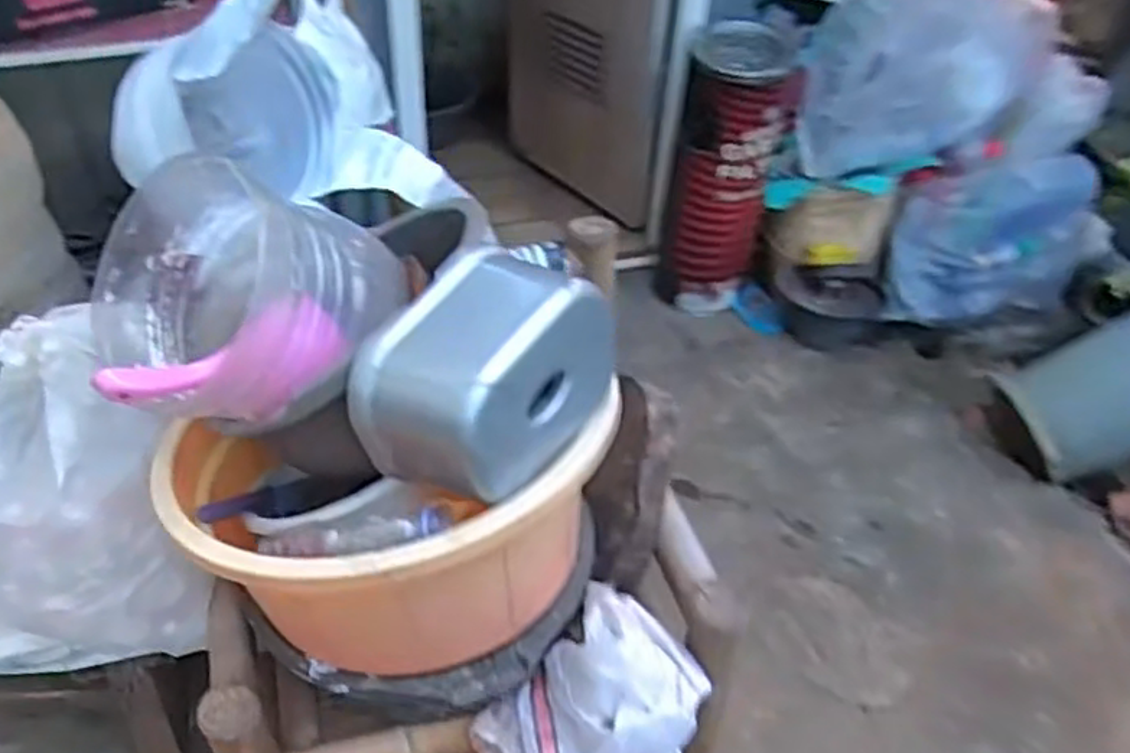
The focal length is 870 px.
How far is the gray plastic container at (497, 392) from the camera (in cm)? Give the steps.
Opposite edges: (384, 476), (584, 281)
Real size ≈ 26.8 cm
Size in pixels = √((584 - 384)² + (476 - 281)²) = 279 px
Distance from the camera = focal length × real size / size in pixels = 870 × 26.8 / 279 = 83.6 cm
